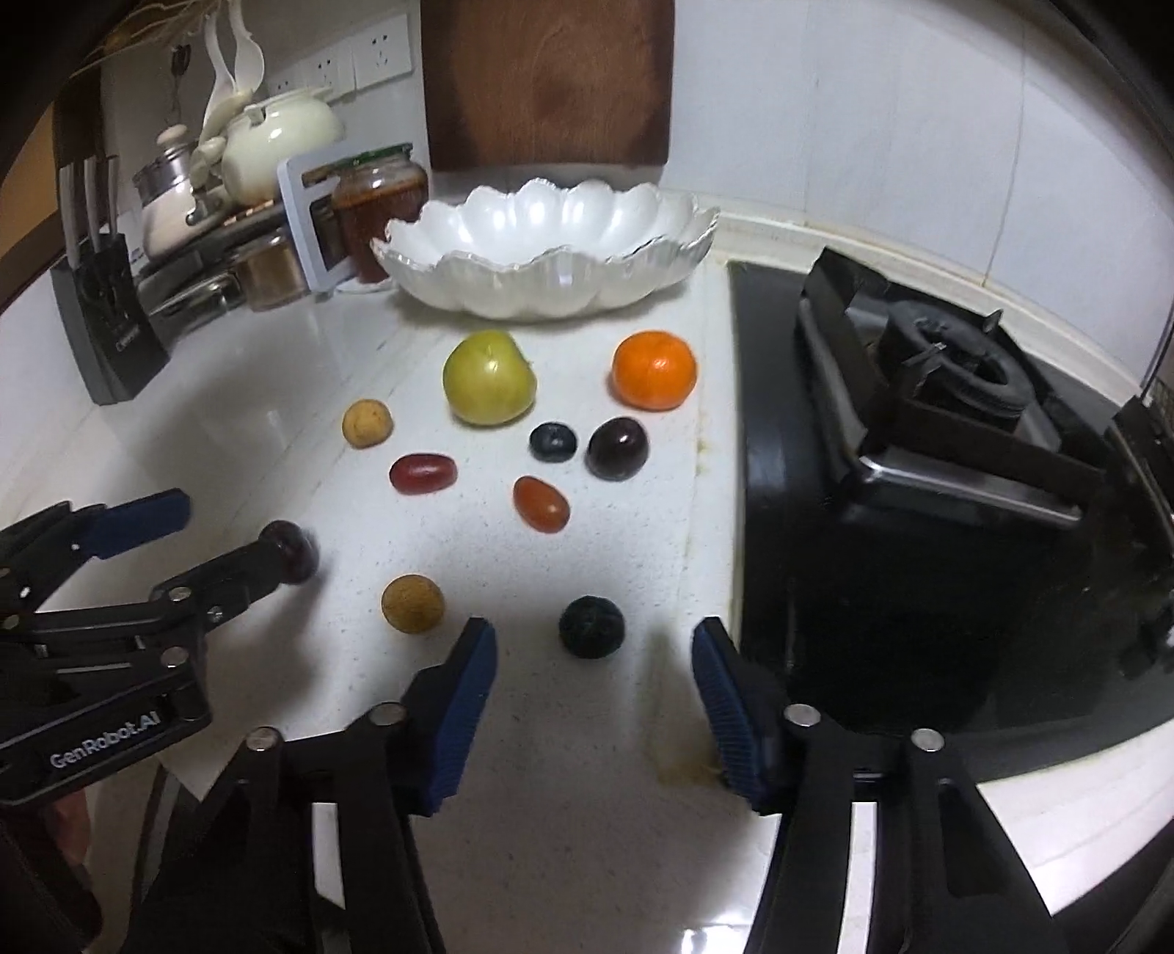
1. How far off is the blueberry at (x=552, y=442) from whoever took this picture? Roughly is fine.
21 centimeters
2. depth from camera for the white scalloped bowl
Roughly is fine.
41 centimeters
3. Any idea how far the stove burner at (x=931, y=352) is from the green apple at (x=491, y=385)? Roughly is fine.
22 centimeters
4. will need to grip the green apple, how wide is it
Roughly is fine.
4 centimeters
